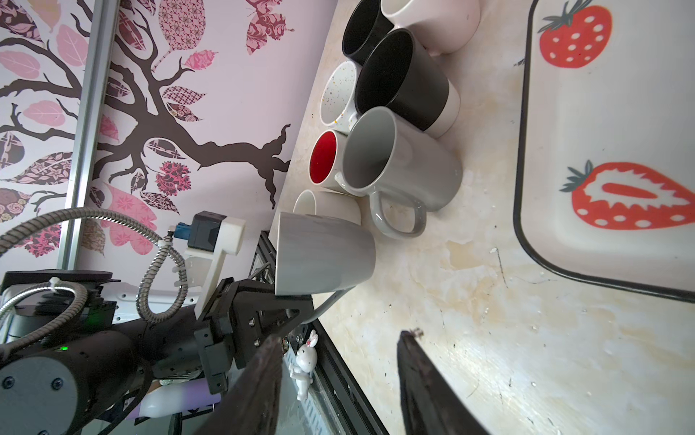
The z-distance from the camera to the tray at (x=556, y=124) is 21.0 centimetres.
Out of the surface at (x=67, y=365) and the table at (x=470, y=294), the one further from the camera is the table at (x=470, y=294).
Of the two, the grey mug at (x=323, y=254) and the surface at (x=212, y=149), the farther is the surface at (x=212, y=149).
Of the surface at (x=310, y=51) and the surface at (x=158, y=149), the more remote from the camera is the surface at (x=310, y=51).
In the real scene, the tray at (x=556, y=124) and the surface at (x=102, y=189) are separated by 82.5 centimetres, point to point.
From where the picture was taken, the surface at (x=102, y=189) is about 57.2 centimetres away.
In the comparison between the surface at (x=626, y=325) and the surface at (x=556, y=240), the closer to the camera is the surface at (x=626, y=325).
In the real scene, the grey mug at (x=323, y=254) and the surface at (x=310, y=51) are separated by 66.7 centimetres, point to point.
